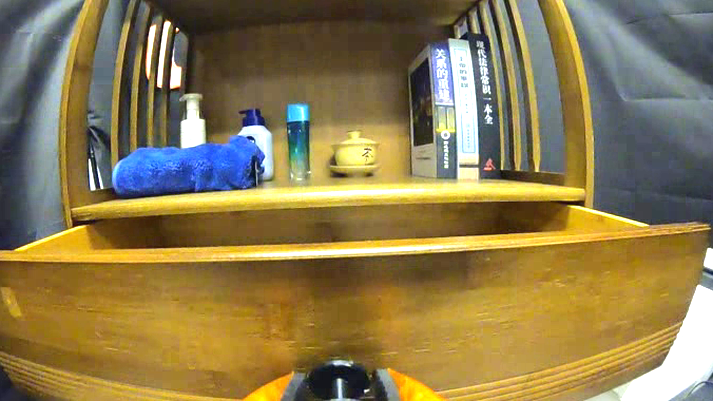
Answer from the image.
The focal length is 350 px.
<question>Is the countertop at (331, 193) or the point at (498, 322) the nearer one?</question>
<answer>Between the countertop at (331, 193) and the point at (498, 322), the one more in the foreground is the point at (498, 322).</answer>
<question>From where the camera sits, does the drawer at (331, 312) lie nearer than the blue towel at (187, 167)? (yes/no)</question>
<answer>Yes</answer>
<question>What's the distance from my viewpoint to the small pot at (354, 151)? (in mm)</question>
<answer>In this image, the depth of the small pot at (354, 151) is roughly 561 millimetres.</answer>
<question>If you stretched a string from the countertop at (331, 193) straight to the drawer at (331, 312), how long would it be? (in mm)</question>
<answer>A straight line from the countertop at (331, 193) to the drawer at (331, 312) would be 167 millimetres long.</answer>
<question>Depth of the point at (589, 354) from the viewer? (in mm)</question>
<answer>The estimated depth of the point at (589, 354) from the camera is 154 millimetres.</answer>
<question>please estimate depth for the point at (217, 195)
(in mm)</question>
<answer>The point at (217, 195) lies at roughly 312 millimetres from the camera.</answer>
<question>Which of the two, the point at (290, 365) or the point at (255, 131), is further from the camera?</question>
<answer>Of the point at (290, 365) and the point at (255, 131), the camera is farther from the point at (255, 131).</answer>
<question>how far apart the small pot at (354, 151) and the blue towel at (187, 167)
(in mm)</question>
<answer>The 3D distance between the small pot at (354, 151) and the blue towel at (187, 167) comes to 287 millimetres.</answer>
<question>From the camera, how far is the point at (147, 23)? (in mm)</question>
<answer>Looking through the camera, the point at (147, 23) is about 379 millimetres away.</answer>
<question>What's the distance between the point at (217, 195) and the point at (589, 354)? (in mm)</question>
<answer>From the point at (217, 195) to the point at (589, 354) it is 336 millimetres.</answer>
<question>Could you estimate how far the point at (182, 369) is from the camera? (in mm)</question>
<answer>In this image, the depth of the point at (182, 369) is roughly 132 millimetres.</answer>
